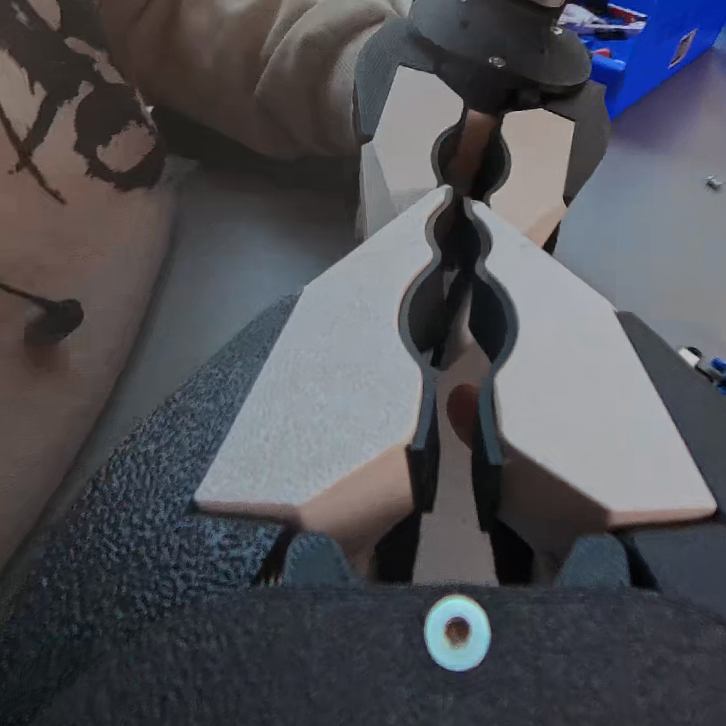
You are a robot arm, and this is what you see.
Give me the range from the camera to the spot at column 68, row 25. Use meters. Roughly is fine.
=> Approximately 0.24 meters
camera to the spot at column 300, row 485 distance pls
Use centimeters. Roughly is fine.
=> Approximately 7 centimeters
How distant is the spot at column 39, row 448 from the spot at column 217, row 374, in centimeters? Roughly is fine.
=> Approximately 16 centimeters
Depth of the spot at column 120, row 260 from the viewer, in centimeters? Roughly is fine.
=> Approximately 26 centimeters
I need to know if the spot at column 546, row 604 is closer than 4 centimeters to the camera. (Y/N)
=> N
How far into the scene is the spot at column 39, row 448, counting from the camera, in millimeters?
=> Approximately 217 millimeters
